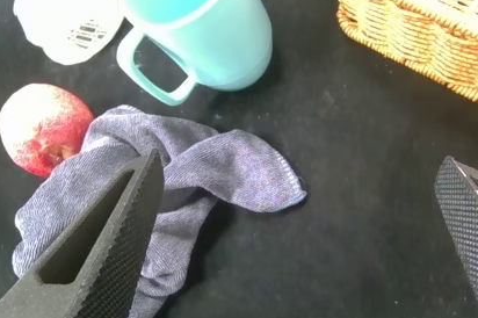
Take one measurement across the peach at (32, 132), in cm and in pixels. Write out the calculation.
Physical span: about 6.6 cm
Endpoints: (7, 152), (78, 98)
Span in pixels = sqrt((78 - 7)^2 + (152 - 98)^2) = 89 px
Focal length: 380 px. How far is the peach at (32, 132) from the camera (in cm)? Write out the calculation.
Distance = focal length * physical span / span in pixels = 380 * 6.6 / 89 = 28.2 cm
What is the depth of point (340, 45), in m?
0.281
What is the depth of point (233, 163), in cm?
26.4
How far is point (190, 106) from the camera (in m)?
0.308
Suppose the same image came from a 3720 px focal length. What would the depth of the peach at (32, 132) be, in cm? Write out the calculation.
Distance = focal length * physical span / span in pixels = 3720 * 6.6 / 89 = 275.9 cm
